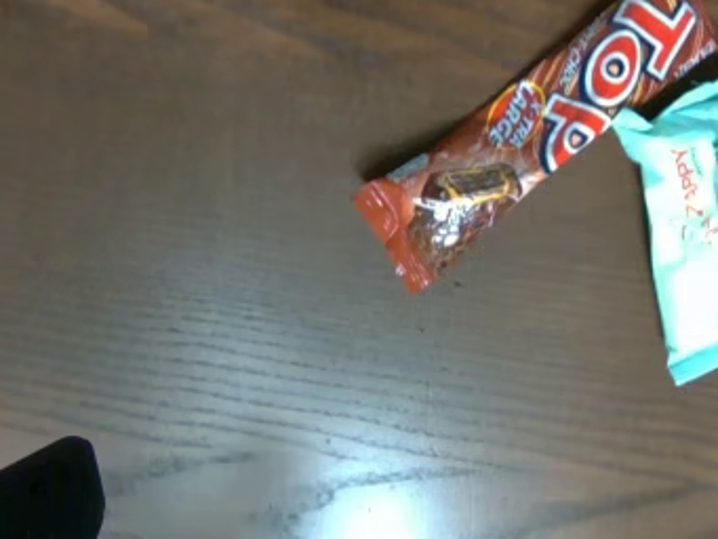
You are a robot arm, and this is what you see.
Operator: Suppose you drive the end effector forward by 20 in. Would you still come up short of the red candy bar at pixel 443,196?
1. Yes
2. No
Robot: 2. No
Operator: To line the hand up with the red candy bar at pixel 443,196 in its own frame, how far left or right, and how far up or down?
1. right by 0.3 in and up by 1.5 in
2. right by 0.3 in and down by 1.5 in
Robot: 2. right by 0.3 in and down by 1.5 in
